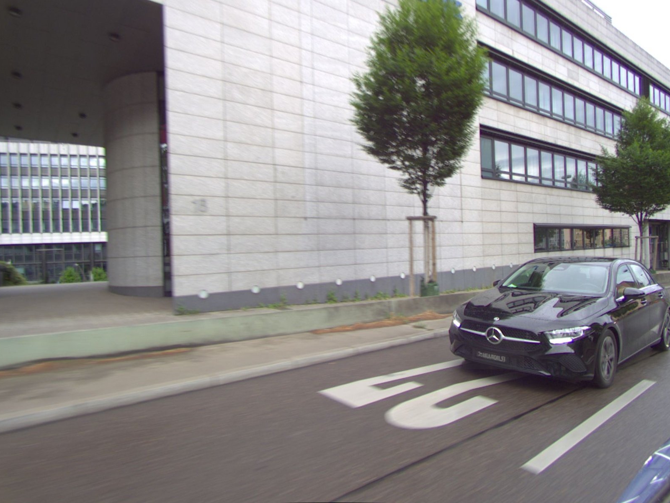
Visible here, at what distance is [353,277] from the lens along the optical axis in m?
13.9

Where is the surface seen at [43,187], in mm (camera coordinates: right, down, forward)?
(-50746, -10706, 72127)

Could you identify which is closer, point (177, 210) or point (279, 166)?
point (177, 210)

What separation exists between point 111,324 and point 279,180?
19.0 ft

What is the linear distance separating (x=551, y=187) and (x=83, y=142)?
25.5m

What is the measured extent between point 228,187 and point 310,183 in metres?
2.72

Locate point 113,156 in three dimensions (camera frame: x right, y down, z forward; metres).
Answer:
(-7.91, -3.26, 14.78)

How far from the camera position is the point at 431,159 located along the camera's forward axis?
9521mm

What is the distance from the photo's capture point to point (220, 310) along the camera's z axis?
11024 millimetres

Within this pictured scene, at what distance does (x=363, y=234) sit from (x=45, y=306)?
9.70 metres

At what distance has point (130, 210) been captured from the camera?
14.4 meters

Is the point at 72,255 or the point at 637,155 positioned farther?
the point at 72,255

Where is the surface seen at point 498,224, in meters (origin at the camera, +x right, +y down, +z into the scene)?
(7.54, -1.19, 19.21)

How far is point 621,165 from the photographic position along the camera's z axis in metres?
19.0

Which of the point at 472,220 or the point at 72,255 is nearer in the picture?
the point at 472,220

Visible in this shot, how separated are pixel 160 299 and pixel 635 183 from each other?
20492 millimetres

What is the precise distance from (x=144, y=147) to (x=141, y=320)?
712cm

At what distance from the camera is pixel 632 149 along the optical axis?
18704mm

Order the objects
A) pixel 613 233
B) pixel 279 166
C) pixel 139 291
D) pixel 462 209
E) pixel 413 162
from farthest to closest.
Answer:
pixel 613 233 > pixel 462 209 > pixel 139 291 > pixel 279 166 > pixel 413 162

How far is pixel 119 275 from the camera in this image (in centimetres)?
1475

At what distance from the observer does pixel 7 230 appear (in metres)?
70.5

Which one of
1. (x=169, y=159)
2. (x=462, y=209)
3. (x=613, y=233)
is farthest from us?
(x=613, y=233)

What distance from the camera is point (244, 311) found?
1088 centimetres
